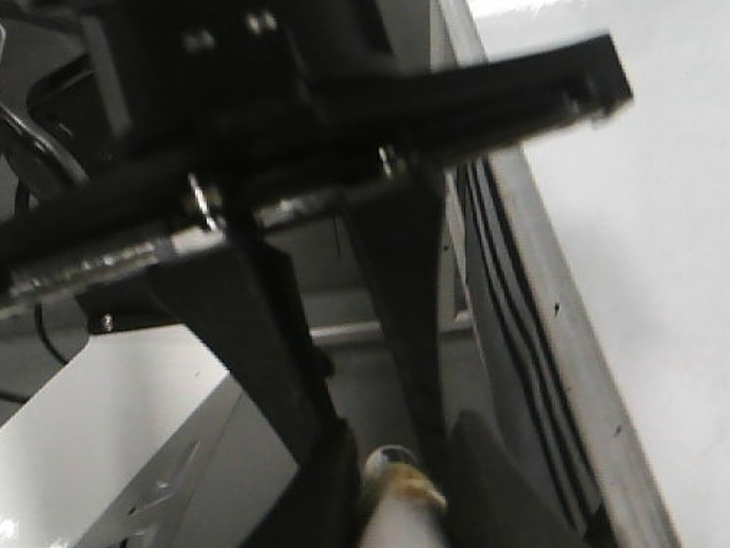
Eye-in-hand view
Between the spot at x=88, y=482 and the spot at x=467, y=499, the greater distance from the camera belongs to the spot at x=88, y=482.
The range from the camera to the spot at x=62, y=424 is 16.5 inches.
Of the spot at x=366, y=80 and the spot at x=565, y=360, the one nearer the lens is the spot at x=366, y=80.
In this image, the depth of the spot at x=720, y=395 is roughly 9.2 inches.
The 3D distance between the spot at x=565, y=360 and the spot at x=366, y=80 comes to 6.9 inches.
The distance separating the spot at x=467, y=499 and the spot at x=88, y=482 is roughly 14.3 inches.
